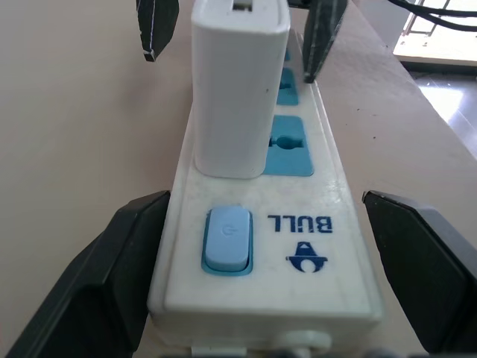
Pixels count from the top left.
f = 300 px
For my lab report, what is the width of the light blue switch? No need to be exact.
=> roughly 1 cm
